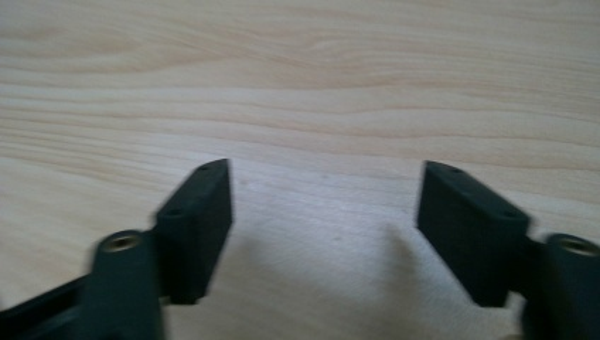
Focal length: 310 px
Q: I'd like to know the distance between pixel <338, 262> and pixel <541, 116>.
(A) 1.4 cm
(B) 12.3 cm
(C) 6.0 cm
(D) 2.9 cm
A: (B)
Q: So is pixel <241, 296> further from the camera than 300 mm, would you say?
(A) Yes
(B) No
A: (B)
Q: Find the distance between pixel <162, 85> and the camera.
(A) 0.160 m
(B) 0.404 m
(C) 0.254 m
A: (A)
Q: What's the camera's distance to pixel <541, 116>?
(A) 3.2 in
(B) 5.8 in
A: (B)
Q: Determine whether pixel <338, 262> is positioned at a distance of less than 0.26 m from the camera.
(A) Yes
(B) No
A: (A)
